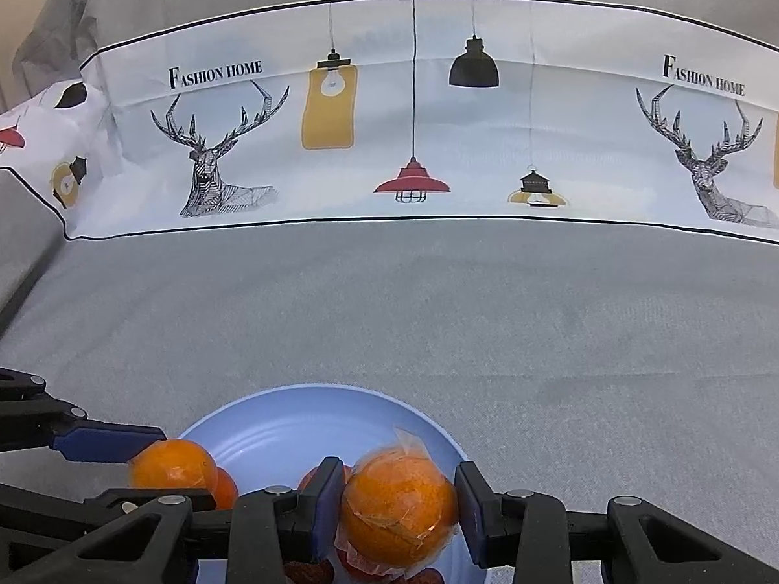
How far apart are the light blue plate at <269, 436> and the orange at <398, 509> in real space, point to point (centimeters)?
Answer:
19.0 cm.
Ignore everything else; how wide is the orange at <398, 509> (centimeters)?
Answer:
3.1 cm.
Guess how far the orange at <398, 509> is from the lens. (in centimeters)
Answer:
11.9 cm.
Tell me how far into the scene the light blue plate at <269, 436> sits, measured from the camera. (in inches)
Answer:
11.4 in.
